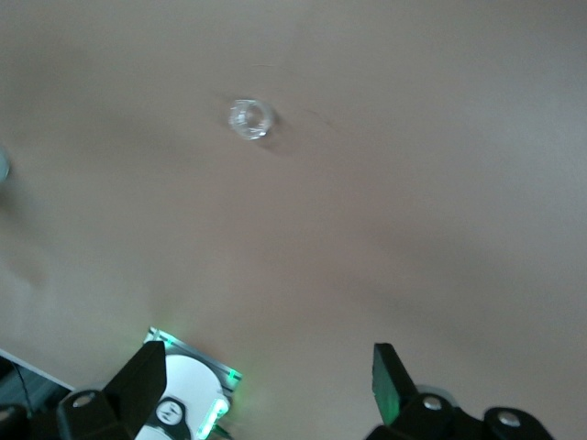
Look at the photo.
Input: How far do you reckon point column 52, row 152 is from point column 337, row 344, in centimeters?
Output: 56.5cm
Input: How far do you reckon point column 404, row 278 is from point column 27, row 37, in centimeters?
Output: 65.9cm
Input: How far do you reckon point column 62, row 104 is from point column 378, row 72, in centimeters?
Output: 46.9cm
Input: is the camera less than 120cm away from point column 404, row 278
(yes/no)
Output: yes
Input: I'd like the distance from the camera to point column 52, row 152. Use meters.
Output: 0.568m
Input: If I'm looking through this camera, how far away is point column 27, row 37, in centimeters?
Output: 51.0cm
